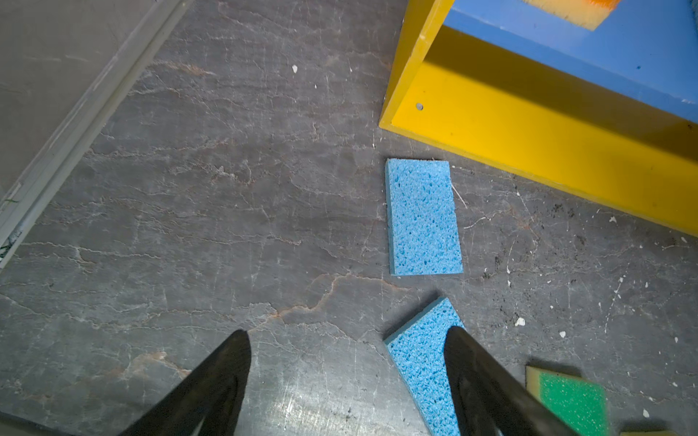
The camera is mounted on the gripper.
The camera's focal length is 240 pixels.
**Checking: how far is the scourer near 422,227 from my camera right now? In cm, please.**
26.1

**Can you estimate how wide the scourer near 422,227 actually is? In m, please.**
0.077

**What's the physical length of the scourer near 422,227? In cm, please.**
11.8

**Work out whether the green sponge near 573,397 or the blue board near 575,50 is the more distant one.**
green sponge

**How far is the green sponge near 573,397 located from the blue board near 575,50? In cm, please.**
28.7

